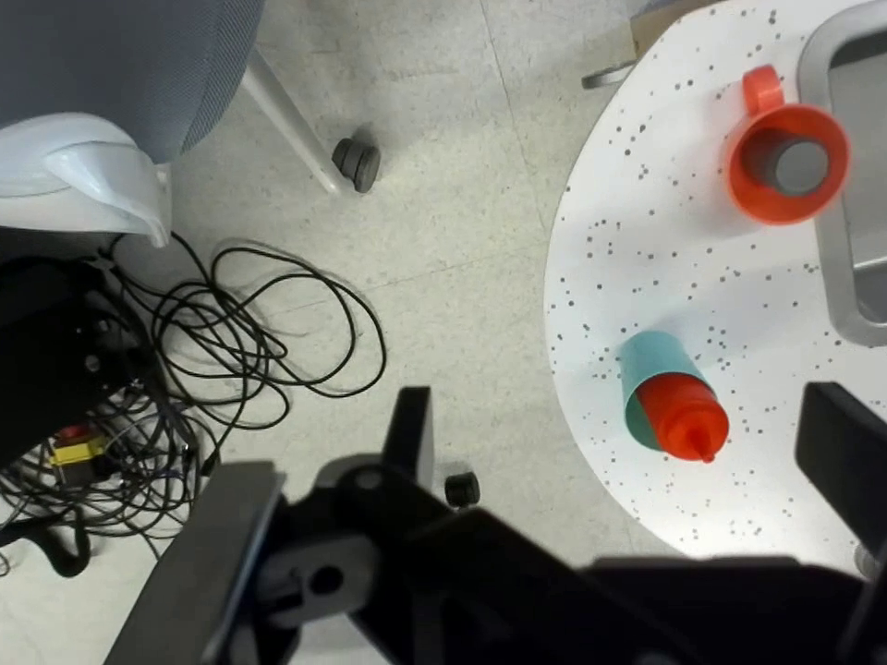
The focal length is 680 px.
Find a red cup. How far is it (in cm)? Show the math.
Position in the image: (783, 210)
Edge pixels: (739, 125), (832, 202)
Size in pixels = sqrt((832 - 739)**2 + (202 - 125)**2) = 121 px
Physical size ~ 5.8 cm
Depth = focal length * physical size / size in pixels = 680 * 5.8 / 121 = 32.6 cm
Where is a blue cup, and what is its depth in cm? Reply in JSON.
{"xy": [649, 353], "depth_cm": 37.0}
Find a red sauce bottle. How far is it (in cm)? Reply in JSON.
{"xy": [686, 415], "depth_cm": 31.7}
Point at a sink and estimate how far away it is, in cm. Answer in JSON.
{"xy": [842, 276], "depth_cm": 37.6}
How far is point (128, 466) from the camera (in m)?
1.153
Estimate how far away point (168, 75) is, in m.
0.485
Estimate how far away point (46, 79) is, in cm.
49.8
